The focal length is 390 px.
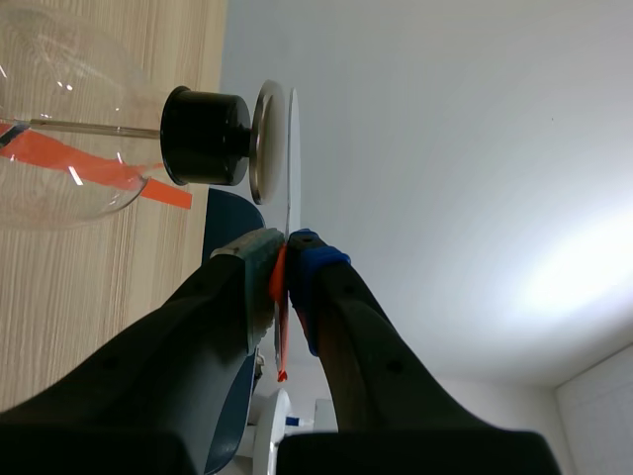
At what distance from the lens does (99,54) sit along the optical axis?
0.476 feet

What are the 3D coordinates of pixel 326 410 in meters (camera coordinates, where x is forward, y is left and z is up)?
(2.384, -0.027, -1.082)

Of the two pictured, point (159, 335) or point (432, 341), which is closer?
point (159, 335)

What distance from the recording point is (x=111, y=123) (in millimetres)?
137

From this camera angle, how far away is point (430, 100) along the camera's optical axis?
1.023 meters

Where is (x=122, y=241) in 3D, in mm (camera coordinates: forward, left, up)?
(331, 172, -6)

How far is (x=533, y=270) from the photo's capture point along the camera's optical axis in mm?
1546

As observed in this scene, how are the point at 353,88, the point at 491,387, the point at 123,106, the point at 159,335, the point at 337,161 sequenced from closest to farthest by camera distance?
the point at 159,335 < the point at 123,106 < the point at 353,88 < the point at 337,161 < the point at 491,387

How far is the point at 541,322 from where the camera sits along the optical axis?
1.843m

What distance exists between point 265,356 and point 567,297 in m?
1.702

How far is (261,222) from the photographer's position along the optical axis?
627 millimetres

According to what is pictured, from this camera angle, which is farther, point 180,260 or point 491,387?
point 491,387

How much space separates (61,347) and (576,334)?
2216mm

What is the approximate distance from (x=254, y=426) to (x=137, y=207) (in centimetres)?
215.8

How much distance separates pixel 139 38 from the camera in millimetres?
328

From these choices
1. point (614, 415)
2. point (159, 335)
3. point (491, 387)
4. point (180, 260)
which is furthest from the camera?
point (491, 387)

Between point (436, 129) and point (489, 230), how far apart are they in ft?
1.631

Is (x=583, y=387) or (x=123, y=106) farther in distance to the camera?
(x=583, y=387)

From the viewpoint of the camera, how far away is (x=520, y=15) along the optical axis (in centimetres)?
85.1

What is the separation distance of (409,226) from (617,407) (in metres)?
1.577

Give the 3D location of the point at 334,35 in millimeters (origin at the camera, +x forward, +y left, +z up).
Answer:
(912, -29, 474)

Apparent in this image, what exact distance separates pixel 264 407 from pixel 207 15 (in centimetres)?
208.0

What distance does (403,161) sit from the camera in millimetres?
1188
